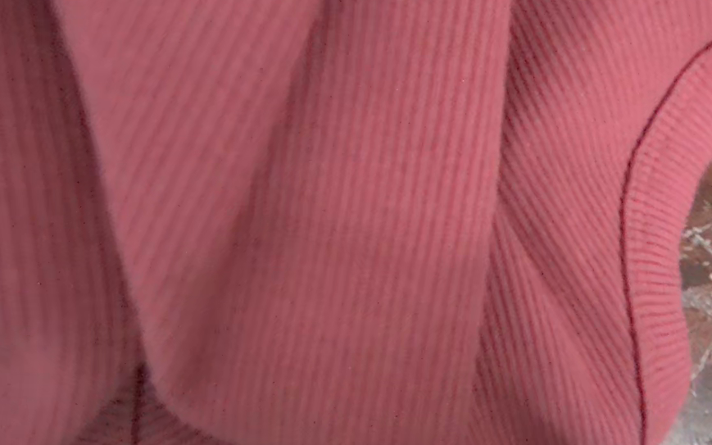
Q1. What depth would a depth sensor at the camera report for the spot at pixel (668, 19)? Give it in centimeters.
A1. Roughly 8.0cm

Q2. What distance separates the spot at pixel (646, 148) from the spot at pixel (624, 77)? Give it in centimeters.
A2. Roughly 1.4cm

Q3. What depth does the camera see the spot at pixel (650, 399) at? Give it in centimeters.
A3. Roughly 9.1cm

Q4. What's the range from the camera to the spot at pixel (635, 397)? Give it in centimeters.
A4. Roughly 9.0cm

